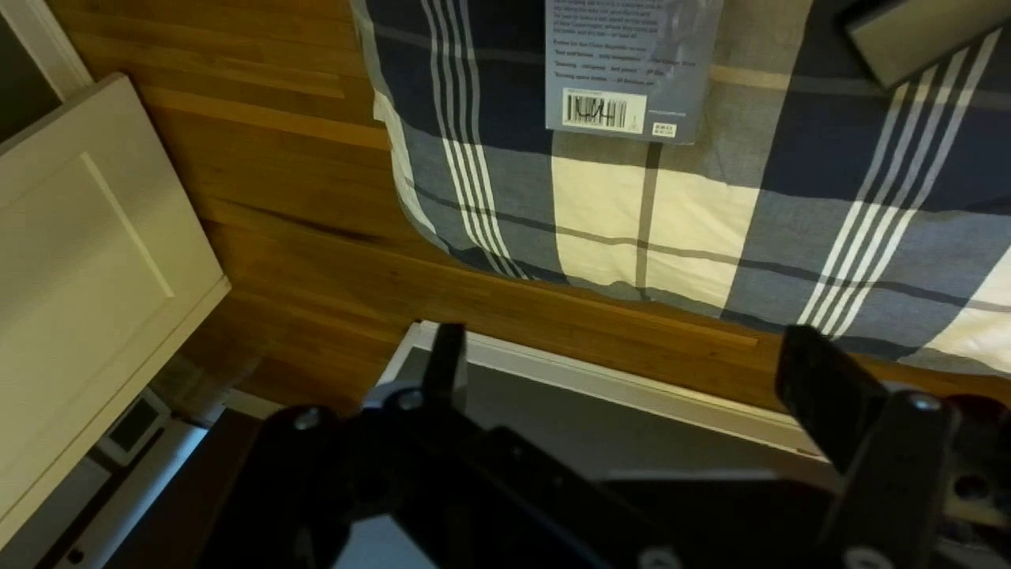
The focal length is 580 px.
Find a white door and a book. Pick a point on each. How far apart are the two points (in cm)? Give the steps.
White door: at (95, 261), depth ~ 167.4 cm
Book: at (629, 75), depth ~ 39.5 cm
Gap across the image ~ 128.0 cm
Depth gap = 167.4 - 39.5 = 127.9 cm
Straight-line distance = sqrt(gap across the image**2 + depth gap**2) = sqrt(128.0**2 + 127.9**2) = 180.9 cm
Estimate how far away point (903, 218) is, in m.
0.399
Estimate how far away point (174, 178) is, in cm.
184.4
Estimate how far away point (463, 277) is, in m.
1.758
